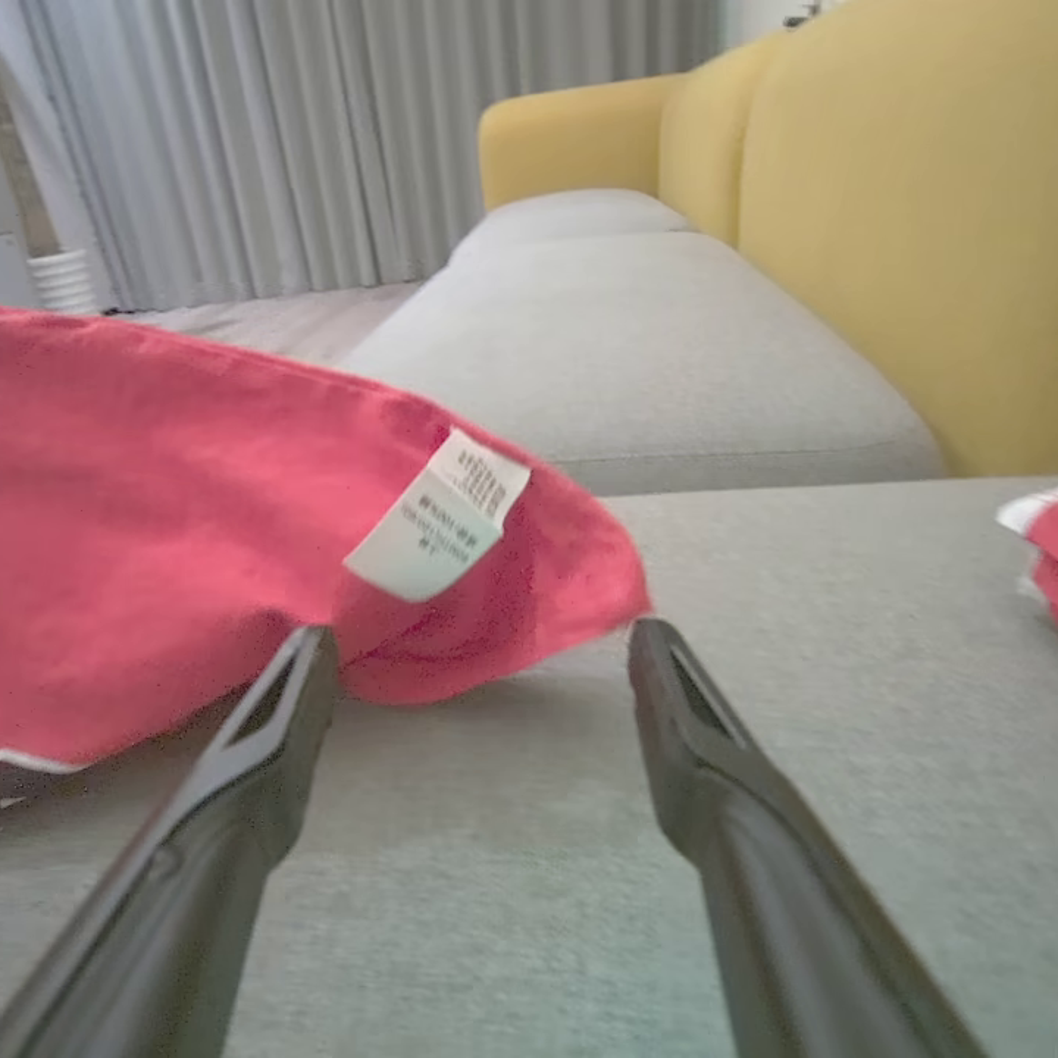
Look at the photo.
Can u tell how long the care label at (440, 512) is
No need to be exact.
About 5 cm, I think.
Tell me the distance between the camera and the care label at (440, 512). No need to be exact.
It's about 18 cm away.
